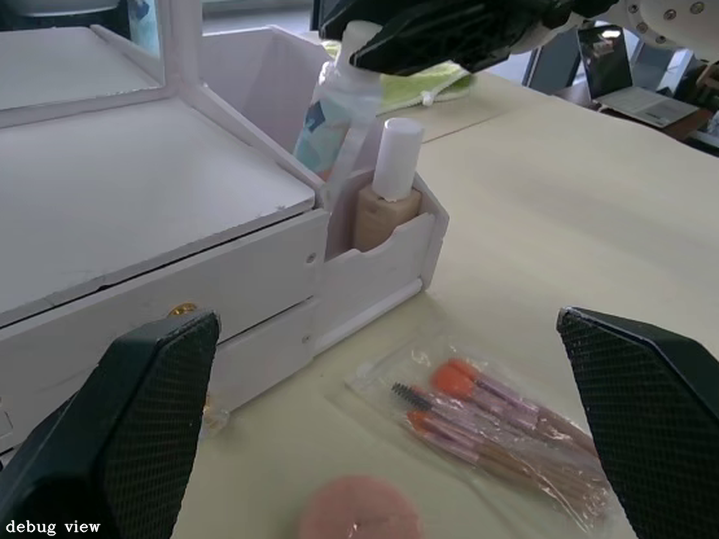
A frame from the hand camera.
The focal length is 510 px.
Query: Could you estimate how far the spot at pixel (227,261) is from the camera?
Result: I'd say 20.5 cm.
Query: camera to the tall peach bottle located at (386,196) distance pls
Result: 32.1 cm.
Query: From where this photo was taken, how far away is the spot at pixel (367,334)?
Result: Approximately 32.7 cm.
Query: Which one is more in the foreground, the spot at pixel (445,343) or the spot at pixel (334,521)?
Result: The spot at pixel (334,521), by the look of it.
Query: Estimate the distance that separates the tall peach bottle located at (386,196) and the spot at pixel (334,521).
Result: Roughly 18.7 cm.
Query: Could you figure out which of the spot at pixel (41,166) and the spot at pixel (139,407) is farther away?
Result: It would be the spot at pixel (41,166).
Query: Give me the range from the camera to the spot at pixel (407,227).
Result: 31.7 cm, roughly.
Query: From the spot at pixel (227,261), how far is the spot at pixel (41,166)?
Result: Straight line: 9.6 cm.
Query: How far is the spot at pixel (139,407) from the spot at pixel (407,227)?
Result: Around 26.3 cm.
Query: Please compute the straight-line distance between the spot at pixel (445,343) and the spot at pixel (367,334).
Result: Around 5.0 cm, point to point.
